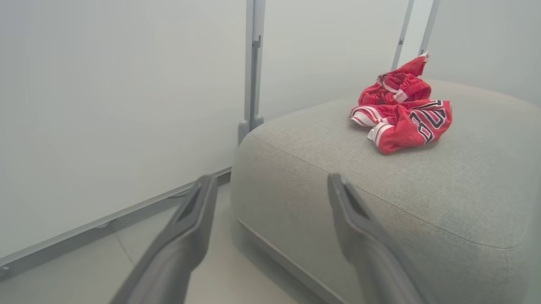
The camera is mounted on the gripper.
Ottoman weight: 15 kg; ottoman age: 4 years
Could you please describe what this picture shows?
A crumpled red garment with white trim and dark, white-edged lettering lies on a grey upholstered ottoman beside pale panels, with two dark gripper fingers in the foreground.

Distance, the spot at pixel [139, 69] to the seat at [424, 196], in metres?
0.588

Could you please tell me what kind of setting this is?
It is an indoor space with a pale floor and plain whitish panels.

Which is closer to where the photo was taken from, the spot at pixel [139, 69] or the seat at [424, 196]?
seat at [424, 196]

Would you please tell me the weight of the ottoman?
The ottoman weighs 15 kg.

